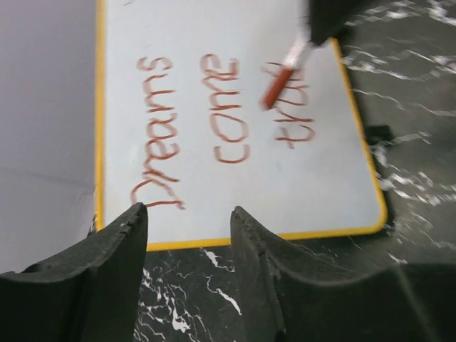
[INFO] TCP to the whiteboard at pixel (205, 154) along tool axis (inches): 4.6
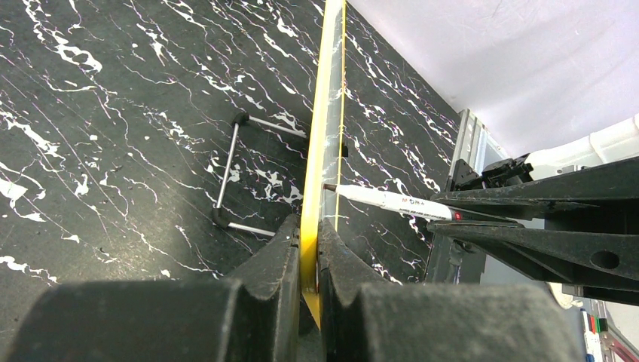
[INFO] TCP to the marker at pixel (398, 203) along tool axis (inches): 1.0
